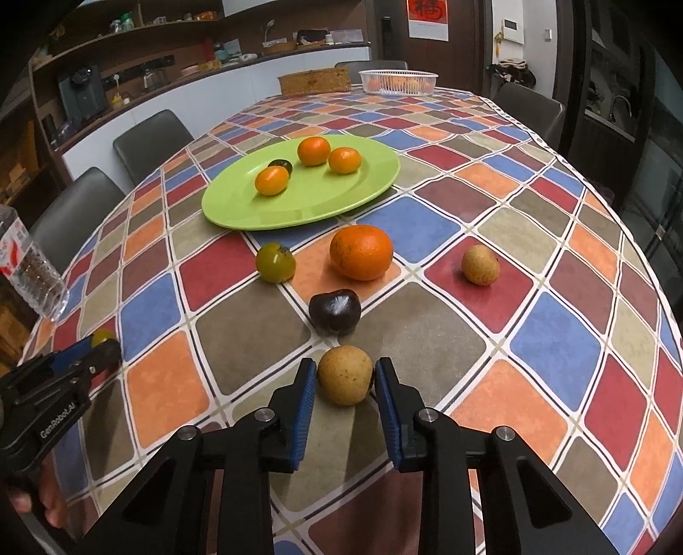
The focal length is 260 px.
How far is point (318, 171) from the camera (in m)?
0.281
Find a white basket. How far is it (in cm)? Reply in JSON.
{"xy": [398, 81], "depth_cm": 58.2}
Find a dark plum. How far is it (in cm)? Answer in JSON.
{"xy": [335, 316], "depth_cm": 14.2}
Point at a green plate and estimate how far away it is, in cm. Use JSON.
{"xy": [341, 200], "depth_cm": 21.8}
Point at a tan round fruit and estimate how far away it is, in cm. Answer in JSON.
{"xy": [345, 375], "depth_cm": 11.5}
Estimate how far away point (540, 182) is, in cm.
26.2
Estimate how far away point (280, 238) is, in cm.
21.4
